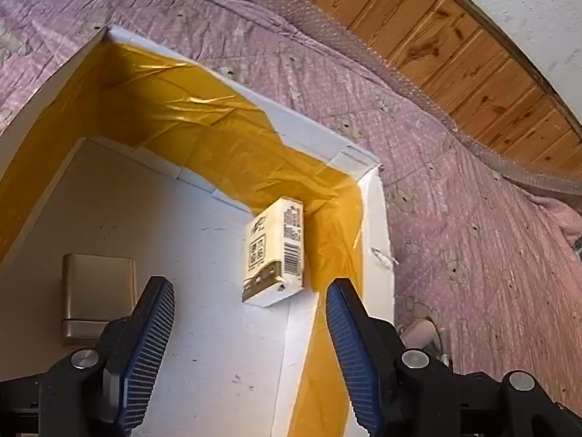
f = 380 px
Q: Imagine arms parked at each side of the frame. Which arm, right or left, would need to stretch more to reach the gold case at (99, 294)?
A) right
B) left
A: A
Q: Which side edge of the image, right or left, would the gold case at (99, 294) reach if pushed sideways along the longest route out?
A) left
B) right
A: B
